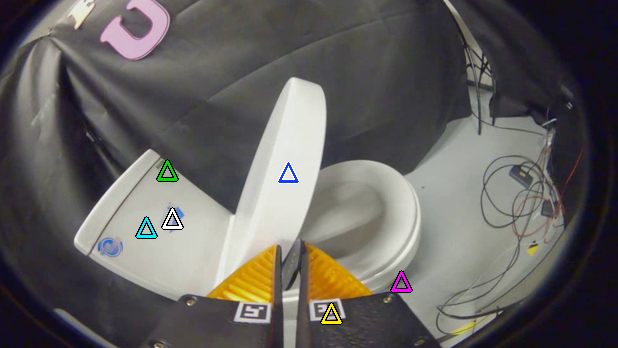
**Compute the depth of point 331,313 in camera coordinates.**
2.5 in

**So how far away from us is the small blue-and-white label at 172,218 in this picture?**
15.0 in

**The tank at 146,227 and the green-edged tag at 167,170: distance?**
7.6 in

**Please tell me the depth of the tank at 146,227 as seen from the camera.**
12.1 in

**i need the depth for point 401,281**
20.7 in

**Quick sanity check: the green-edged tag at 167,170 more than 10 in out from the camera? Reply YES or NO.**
YES

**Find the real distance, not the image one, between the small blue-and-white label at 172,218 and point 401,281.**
26.8 in

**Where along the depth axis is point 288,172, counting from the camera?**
5.2 in

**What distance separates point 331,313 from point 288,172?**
3.8 in

